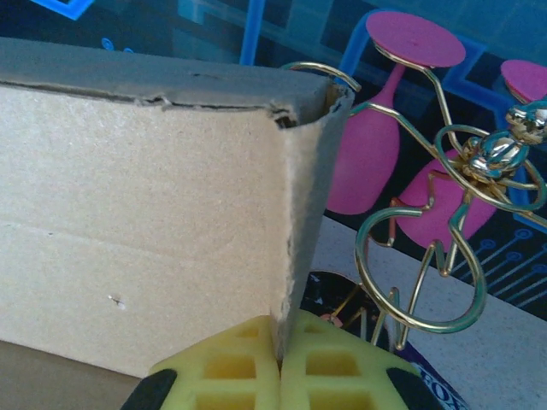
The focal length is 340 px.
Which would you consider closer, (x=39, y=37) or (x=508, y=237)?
(x=508, y=237)

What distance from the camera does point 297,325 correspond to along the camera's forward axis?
80mm

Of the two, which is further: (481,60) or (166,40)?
(166,40)

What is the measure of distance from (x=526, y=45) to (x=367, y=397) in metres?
0.358

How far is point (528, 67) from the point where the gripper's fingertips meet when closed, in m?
0.295

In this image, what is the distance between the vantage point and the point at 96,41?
47.1 centimetres

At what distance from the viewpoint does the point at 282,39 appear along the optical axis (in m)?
0.370

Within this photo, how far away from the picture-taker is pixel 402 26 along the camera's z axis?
25.0 cm

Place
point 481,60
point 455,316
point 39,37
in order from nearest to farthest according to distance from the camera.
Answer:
point 481,60 < point 455,316 < point 39,37

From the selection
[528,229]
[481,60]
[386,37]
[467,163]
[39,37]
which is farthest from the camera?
[39,37]

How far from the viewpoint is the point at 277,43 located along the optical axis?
37.6 centimetres

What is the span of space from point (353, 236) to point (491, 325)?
22.9 cm

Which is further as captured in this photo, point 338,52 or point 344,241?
point 344,241

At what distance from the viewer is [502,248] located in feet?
1.453

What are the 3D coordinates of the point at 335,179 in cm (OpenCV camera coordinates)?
(6.0, -2.8, 33.1)

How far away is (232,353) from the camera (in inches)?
2.79

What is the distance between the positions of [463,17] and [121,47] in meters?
0.418

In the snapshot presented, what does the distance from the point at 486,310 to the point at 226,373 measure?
535 mm

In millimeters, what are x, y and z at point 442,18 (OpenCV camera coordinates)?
(152, -173, 301)

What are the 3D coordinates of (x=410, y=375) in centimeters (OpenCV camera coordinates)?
(2.5, 3.0, 6.0)

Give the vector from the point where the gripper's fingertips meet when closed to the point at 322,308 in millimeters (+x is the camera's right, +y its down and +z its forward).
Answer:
(57, 88, 316)

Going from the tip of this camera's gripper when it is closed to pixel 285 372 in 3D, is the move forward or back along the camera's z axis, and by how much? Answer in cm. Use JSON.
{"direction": "back", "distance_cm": 3.1}

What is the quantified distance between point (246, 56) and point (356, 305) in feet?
1.075

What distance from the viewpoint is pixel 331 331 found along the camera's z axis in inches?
3.09

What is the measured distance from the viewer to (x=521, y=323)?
48.4cm

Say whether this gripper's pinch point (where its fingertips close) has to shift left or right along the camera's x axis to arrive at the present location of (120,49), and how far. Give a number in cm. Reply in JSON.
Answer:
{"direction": "left", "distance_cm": 21.7}

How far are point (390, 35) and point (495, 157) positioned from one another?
0.119 meters
